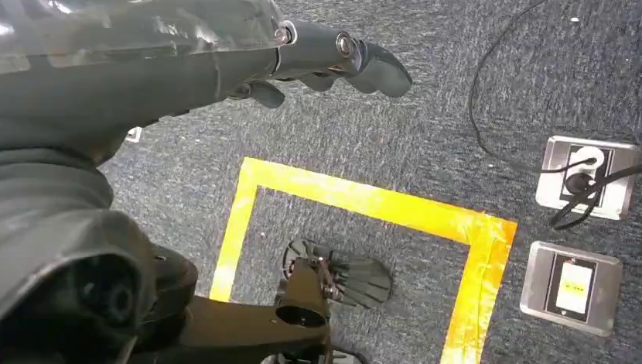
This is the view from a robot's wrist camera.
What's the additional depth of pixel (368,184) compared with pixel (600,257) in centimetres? 18.0
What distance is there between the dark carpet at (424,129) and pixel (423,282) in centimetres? 28.7
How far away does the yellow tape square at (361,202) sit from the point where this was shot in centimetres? 67.2
